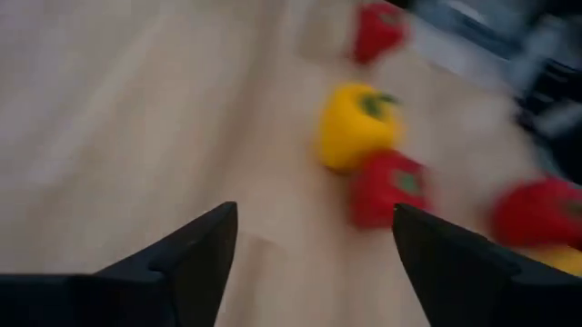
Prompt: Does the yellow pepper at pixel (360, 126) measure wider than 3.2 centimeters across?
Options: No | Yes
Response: Yes

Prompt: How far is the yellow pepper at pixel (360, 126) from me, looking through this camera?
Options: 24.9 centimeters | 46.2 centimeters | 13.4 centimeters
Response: 24.9 centimeters

